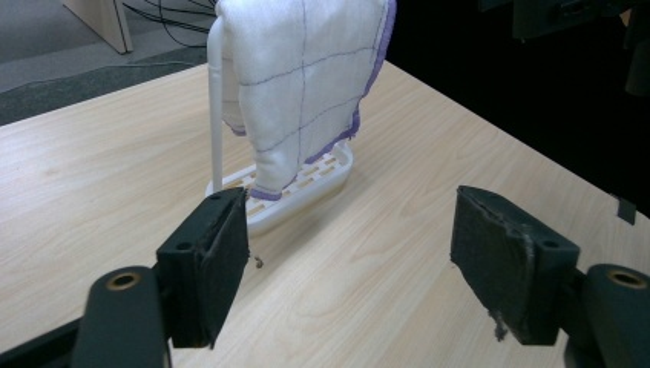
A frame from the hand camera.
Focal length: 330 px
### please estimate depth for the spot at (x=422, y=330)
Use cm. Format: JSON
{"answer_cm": 27.9}

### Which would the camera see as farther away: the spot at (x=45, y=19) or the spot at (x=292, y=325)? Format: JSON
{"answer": "spot at (x=45, y=19)"}

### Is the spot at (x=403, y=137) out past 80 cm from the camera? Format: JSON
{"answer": false}

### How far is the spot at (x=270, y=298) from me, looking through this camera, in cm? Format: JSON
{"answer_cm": 27.0}

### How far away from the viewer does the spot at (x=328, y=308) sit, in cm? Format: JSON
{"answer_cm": 27.4}

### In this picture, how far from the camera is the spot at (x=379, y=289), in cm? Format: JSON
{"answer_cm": 29.6}

